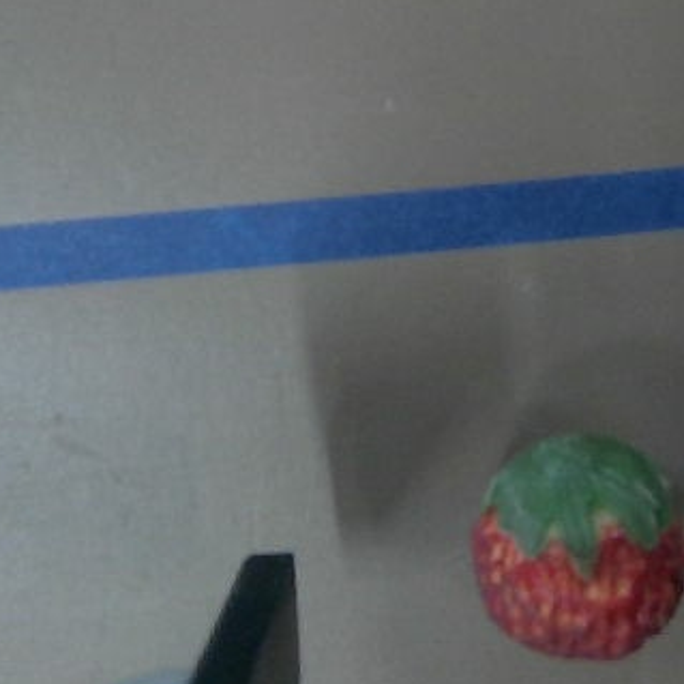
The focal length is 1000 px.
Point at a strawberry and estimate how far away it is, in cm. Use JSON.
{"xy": [582, 564], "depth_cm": 13.7}
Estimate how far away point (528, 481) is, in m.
0.144
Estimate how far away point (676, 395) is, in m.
0.162
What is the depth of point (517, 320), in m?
0.158
